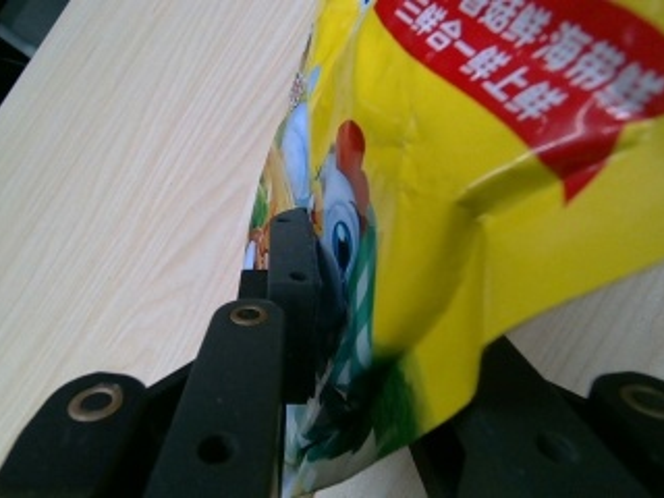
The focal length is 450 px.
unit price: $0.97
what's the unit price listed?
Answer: $0.97
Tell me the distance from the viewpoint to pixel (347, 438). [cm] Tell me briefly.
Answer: Looking through the camera, pixel (347, 438) is about 8.0cm away.
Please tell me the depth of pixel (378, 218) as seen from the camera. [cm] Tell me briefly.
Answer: In camera coordinates, pixel (378, 218) has a depth of 6.6cm.
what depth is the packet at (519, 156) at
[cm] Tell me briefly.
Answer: The z-distance from the camera to the packet at (519, 156) is 5.0cm.
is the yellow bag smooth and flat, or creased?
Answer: creased
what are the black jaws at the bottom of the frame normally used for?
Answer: gripping and picking up objects
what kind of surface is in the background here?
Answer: light wood-grain surface
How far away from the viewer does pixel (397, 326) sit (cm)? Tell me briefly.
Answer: The distance from the camera to pixel (397, 326) is 6.3cm.
